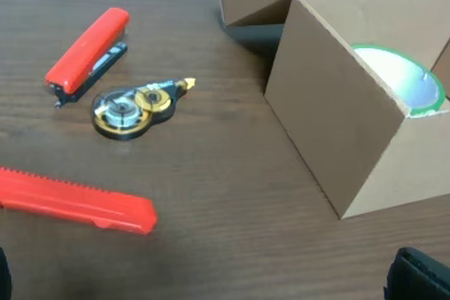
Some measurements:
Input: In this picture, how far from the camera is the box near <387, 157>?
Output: 0.239 metres
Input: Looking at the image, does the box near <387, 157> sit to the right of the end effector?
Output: yes
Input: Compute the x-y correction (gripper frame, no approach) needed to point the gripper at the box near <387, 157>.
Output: right by 0.113 metres, down by 0.050 metres
